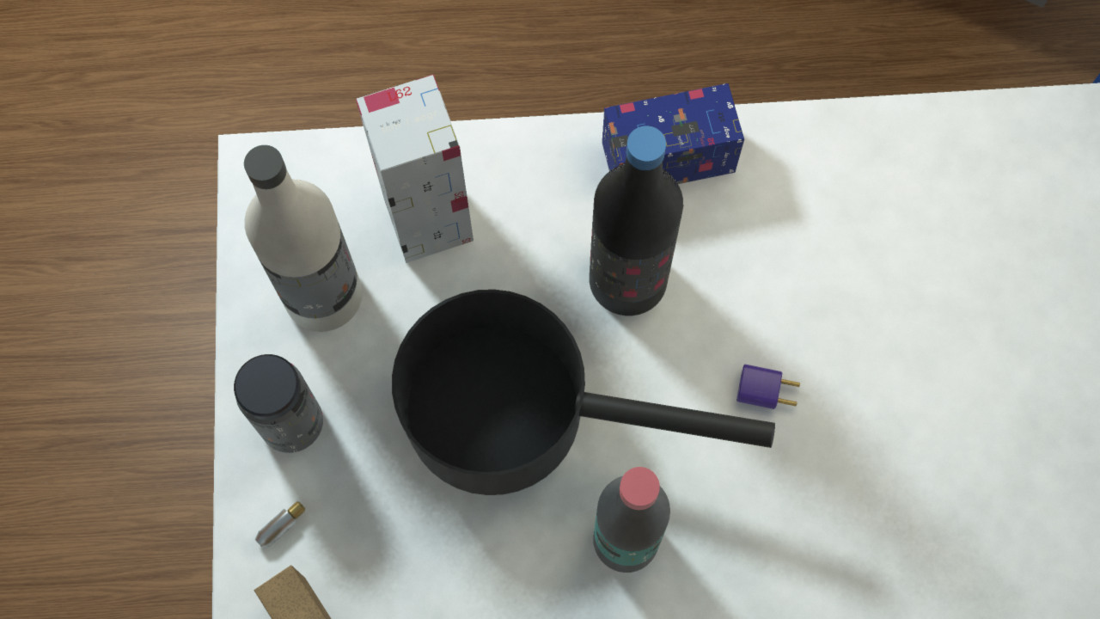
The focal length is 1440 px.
Query: Judging by depth only, is the jar at (278, 403) nearer to the viewer than the surface at (147, 234)? (Y/N)
Result: Y
Query: Judging by depth only, is the bottle at (631, 520) nearer to the viewer than the surface at (631, 57)? (Y/N)
Result: Y
Query: Judging by depth only, is the surface at (443, 377) nearer to the viewer than the surface at (199, 591)? (Y/N)
Result: Y
